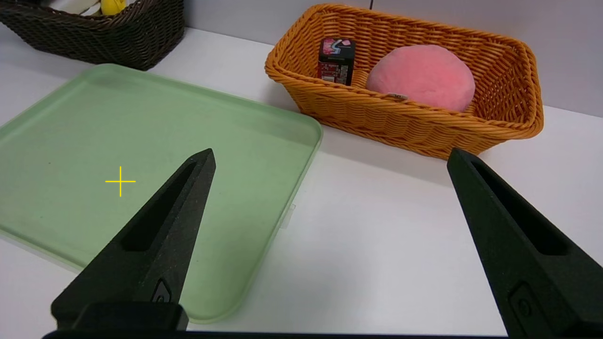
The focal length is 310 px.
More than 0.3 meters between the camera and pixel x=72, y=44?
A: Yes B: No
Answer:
A
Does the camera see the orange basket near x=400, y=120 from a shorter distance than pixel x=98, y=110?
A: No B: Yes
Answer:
B
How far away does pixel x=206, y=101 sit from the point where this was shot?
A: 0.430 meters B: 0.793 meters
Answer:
A
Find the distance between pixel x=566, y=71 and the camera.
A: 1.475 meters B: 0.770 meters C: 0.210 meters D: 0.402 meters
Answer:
D
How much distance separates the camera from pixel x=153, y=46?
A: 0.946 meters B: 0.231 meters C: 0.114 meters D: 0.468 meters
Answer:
D
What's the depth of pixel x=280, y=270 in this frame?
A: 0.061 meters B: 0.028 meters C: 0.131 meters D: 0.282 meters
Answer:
D
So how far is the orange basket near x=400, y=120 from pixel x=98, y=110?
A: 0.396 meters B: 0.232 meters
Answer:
A
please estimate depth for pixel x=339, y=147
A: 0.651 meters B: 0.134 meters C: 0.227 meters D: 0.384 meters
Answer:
D
